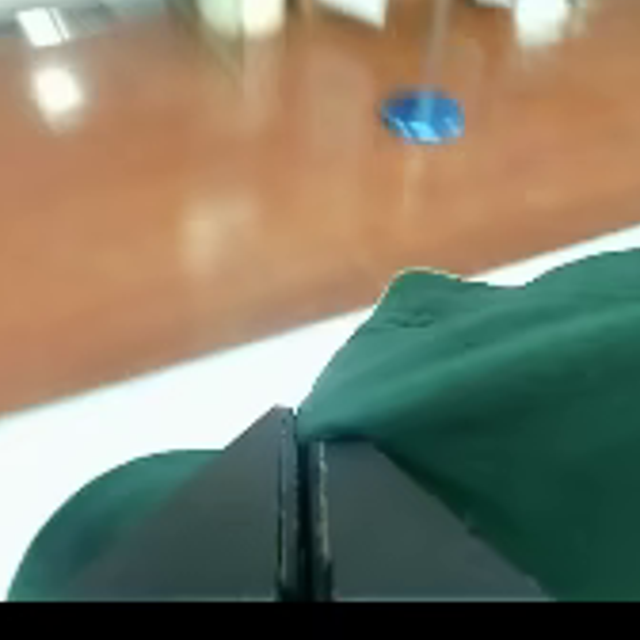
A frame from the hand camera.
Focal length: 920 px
**Question:** Is the point at [280, 62] set back farther from the camera than the point at [245, 173]?
**Answer:** yes

**Question:** Would you say the point at [28, 169] or the point at [9, 493] is farther from the camera?
**Answer:** the point at [28, 169]

**Question:** What's the z-distance of the point at [123, 154] from the camera? Roughly is fine.
**Answer:** 1172 mm

**Question:** which is nearer, the point at [40, 455] or the point at [508, 89]
**Answer:** the point at [40, 455]

**Question:** Please give distance of the point at [280, 62] from the point at [40, 455]. Roughly is fine.
**Answer:** 745 mm

**Question:** dist the point at [9, 493] to the point at [123, 154]? Roughly is fine.
**Answer:** 518 mm

**Question:** Estimate the distance that separates the point at [28, 169] and the point at [245, 173]. Roughly is fine.
**Answer:** 271 mm

